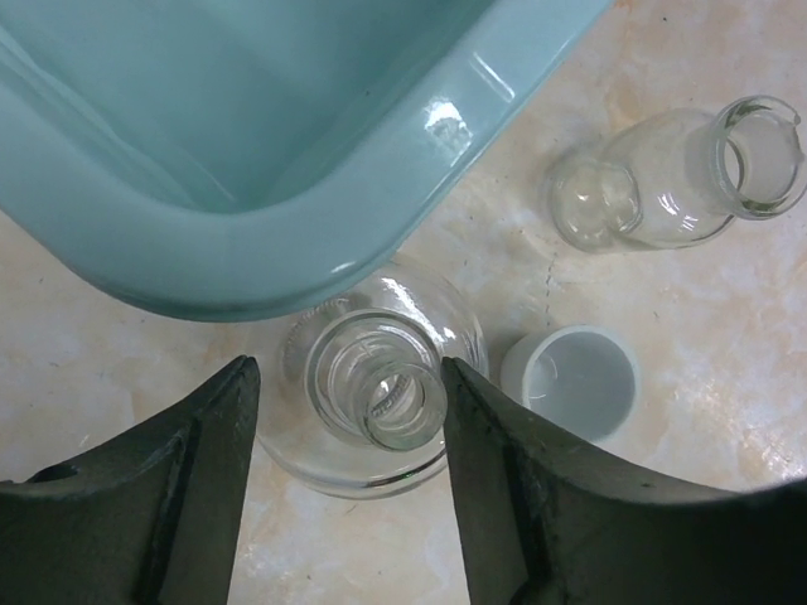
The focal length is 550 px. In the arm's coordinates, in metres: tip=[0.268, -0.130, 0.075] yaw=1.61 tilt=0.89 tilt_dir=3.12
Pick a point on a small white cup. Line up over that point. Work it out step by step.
Small white cup: at (571, 371)
Where the gripper would land: (347, 373)
Offset right in the picture ≈ 0.092 m
Offset up in the picture ≈ -0.006 m
Picture right, in the arm's axes = (cos(yaw), sin(yaw)) = (cos(1.61), sin(1.61)) = (-0.039, 0.999)
Picture up, in the arm's axes = (-sin(yaw), cos(yaw)) = (-0.999, -0.039)
Move = offset right × picture right + offset up × picture up = 0.092 × (-0.039, 0.999) + (-0.006) × (-0.999, -0.039) = (0.002, 0.092) m
Target = tip + move = (0.268, -0.130) + (0.002, 0.092) = (0.270, -0.038) m
Distance to move = √(0.002² + 0.092²) = 0.092 m
Lined up to begin with (within 0.02 m)? 0.092 ≥ 0.02, so no
